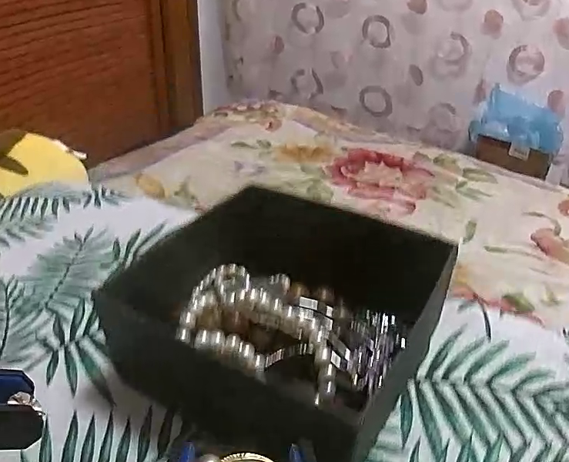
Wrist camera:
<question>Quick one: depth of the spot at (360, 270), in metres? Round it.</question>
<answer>about 0.26 m</answer>
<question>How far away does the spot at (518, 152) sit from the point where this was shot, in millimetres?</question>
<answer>about 1648 mm</answer>
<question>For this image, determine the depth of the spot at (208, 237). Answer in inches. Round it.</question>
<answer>about 10 in</answer>
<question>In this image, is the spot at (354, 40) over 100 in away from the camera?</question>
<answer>nope</answer>
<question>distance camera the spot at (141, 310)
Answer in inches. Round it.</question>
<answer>about 9 in</answer>
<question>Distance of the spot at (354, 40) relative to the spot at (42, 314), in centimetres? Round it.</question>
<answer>about 198 cm</answer>
